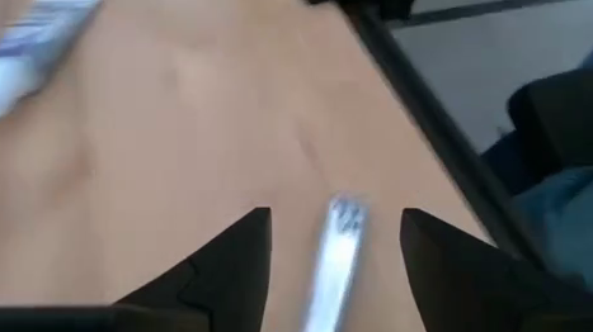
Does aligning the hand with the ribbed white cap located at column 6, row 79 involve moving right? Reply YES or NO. NO
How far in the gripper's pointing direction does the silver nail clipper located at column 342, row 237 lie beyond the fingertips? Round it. 2 in
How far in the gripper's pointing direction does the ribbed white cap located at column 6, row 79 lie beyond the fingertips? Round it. 4 in
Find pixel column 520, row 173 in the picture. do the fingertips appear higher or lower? lower
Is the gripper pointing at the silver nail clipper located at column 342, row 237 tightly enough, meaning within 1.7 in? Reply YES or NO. YES
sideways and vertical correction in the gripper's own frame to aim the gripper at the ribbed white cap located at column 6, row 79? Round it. left 6 in; up 1 in
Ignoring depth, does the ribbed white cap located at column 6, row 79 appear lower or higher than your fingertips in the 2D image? higher
